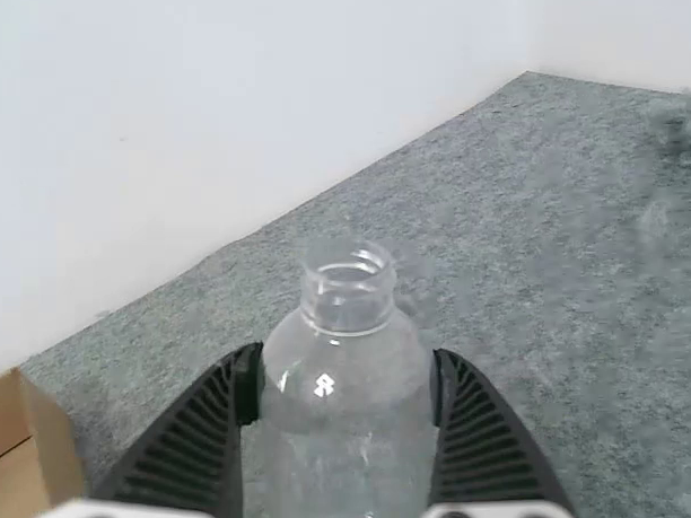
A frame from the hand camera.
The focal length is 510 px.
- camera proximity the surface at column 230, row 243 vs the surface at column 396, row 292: The surface at column 396, row 292
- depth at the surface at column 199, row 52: 0.43 m
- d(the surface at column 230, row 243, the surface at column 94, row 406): 0.19 m
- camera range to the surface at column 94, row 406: 0.38 m
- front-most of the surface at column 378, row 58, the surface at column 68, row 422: The surface at column 68, row 422
